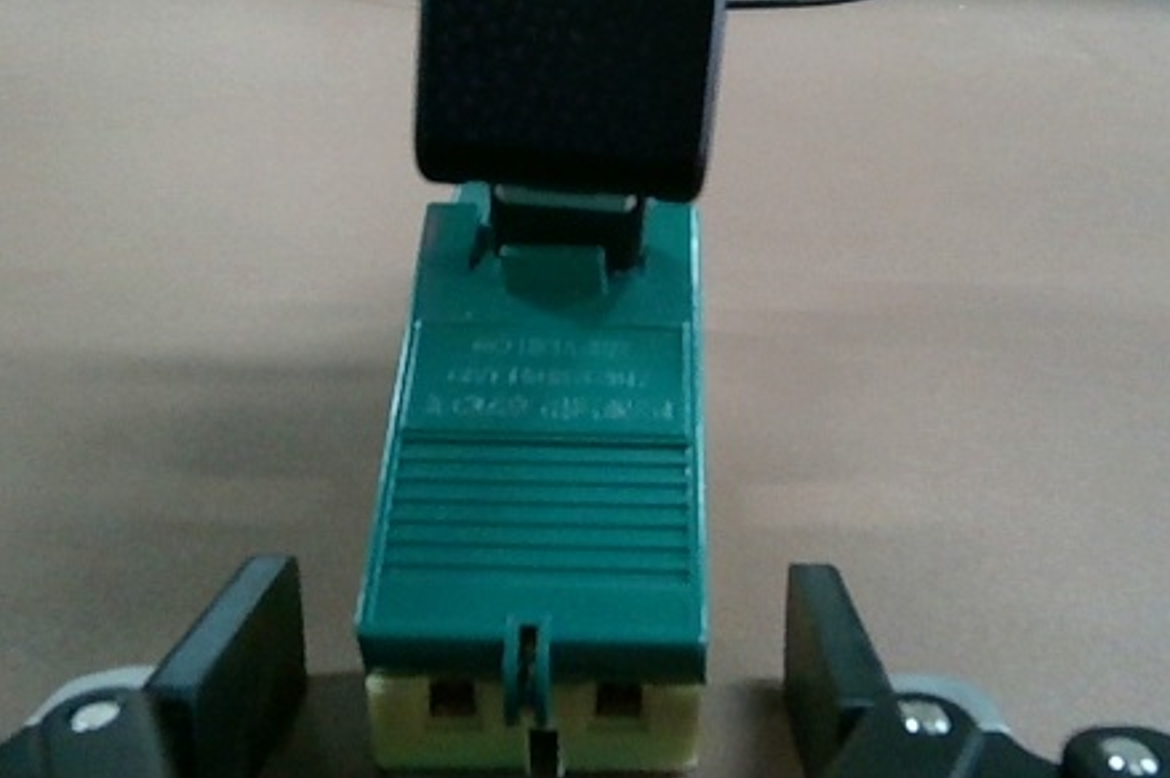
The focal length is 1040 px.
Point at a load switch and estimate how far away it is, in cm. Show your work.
Pixel: (539, 528)
Edge pixels: (379, 483), (704, 483)
Size in pixels = 704 − 379 = 325 px
Actual size ≈ 4.5 cm
Depth = focal length × actual size ÷ size in pixels = 1040 × 4.5 ÷ 325 = 14.4 cm
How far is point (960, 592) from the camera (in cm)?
17.3
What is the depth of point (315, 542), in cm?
17.9
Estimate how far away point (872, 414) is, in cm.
21.8
